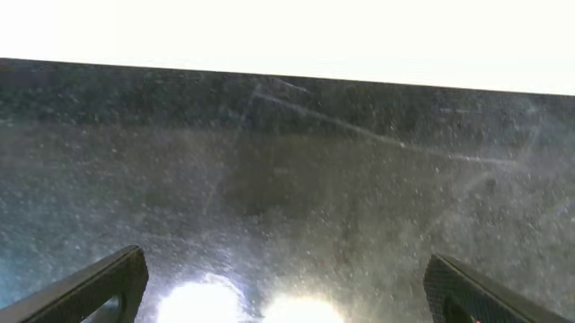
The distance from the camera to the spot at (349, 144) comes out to 0.28 metres.
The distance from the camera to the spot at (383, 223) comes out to 0.27 metres.
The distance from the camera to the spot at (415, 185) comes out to 0.28 metres.
